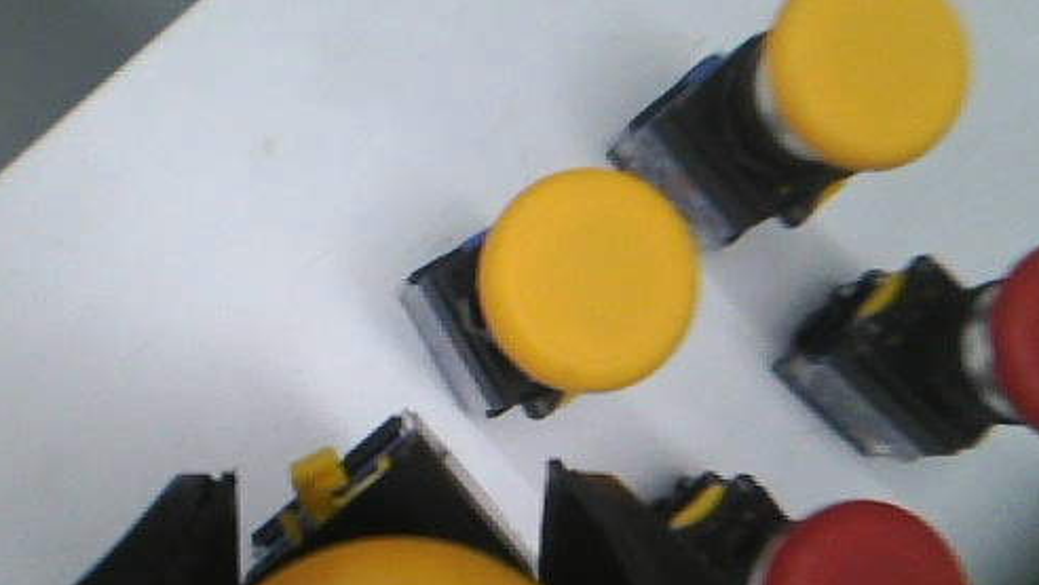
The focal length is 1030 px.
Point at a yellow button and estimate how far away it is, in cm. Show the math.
Location: (588, 262)
Edge pixels: (511, 359), (669, 200)
Size in the image = √((669 − 511)² + (359 − 200)²) = 224 px
Real size ≈ 3.9 cm
Distance = focal length × real size / size in the image = 1030 × 3.9 / 224 = 17.9 cm
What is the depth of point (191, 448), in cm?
23.4
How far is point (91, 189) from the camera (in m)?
0.237
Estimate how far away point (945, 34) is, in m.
0.189
